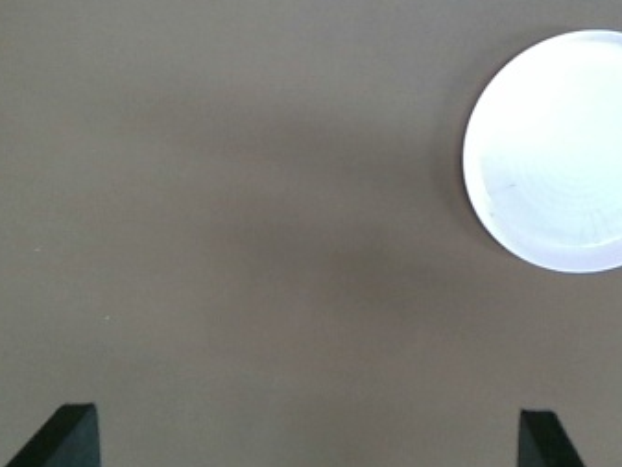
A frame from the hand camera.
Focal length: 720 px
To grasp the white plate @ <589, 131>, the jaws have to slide right.
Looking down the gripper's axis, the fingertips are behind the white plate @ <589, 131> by 38.6 cm.
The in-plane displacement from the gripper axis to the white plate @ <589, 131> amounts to 18.7 cm to the right and 4.2 cm up.
